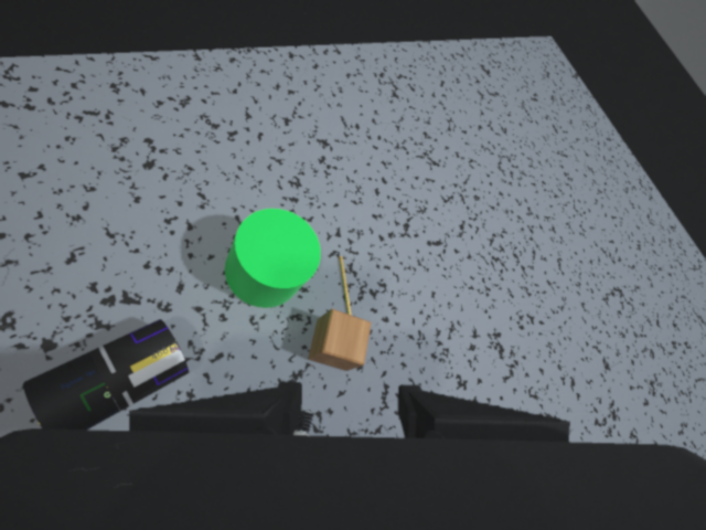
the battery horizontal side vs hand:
Left
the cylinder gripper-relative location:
4.6 cm to the left, 4.2 cm up and 9.9 cm forward
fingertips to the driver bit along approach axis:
15.6 cm
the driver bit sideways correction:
0.5 cm to the left
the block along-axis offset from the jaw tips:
10.8 cm
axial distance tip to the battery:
4.7 cm
